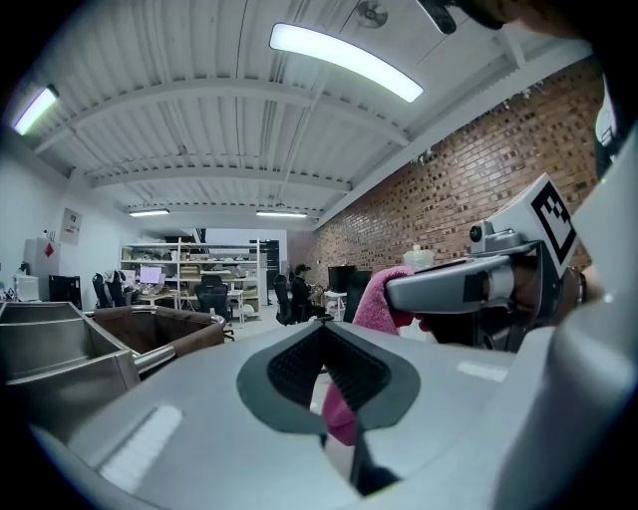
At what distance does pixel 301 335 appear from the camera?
0.274ft

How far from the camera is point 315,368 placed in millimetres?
89

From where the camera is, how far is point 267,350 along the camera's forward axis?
0.066m

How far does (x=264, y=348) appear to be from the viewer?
0.068 metres

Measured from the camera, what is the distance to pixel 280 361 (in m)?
0.063

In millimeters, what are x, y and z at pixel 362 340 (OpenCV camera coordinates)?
(24, 56, 75)

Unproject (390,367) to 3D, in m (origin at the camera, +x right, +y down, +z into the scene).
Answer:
(0.031, 0.055, 0.051)

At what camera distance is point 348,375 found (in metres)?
0.075

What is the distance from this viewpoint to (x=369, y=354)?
0.062m

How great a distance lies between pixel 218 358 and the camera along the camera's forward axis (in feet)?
0.173

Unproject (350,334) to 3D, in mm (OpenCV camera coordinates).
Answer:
(19, 57, 84)

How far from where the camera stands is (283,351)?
6.7 centimetres
